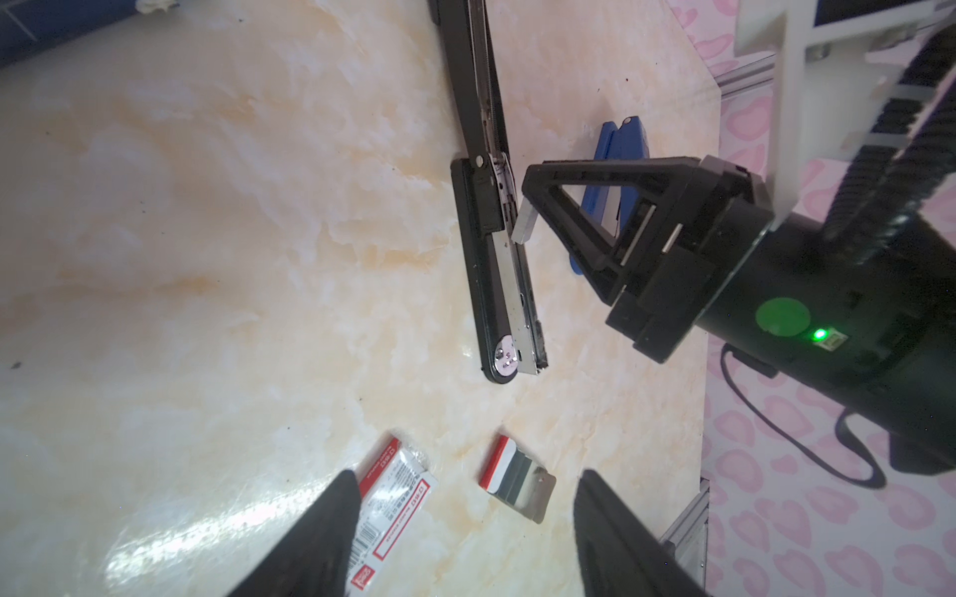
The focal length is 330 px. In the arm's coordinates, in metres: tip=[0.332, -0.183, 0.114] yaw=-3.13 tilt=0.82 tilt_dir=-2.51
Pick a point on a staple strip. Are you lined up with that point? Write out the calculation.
Staple strip: at (523, 223)
Going straight down, the gripper lands at: (327, 399)
Offset right in the picture ≈ 0.106 m
Offset up in the picture ≈ 0.092 m
Picture right, in the arm's axes = (cos(yaw), sin(yaw)) = (cos(-3.13), sin(-3.13)) = (-1.000, -0.012)
Picture up, in the arm's axes = (-sin(yaw), cos(yaw)) = (0.012, -1.000)
Move = offset right × picture right + offset up × picture up = 0.106 × (-1.000, -0.012) + 0.092 × (0.012, -1.000) = (-0.105, -0.093) m
Goal = tip + move = (0.332, -0.183) + (-0.105, -0.093) = (0.227, -0.276) m
Length of the move = √((-0.105)² + (-0.093)²) = 0.140 m
Lined up (within 0.02 m)? 0.140 ≥ 0.02, so no
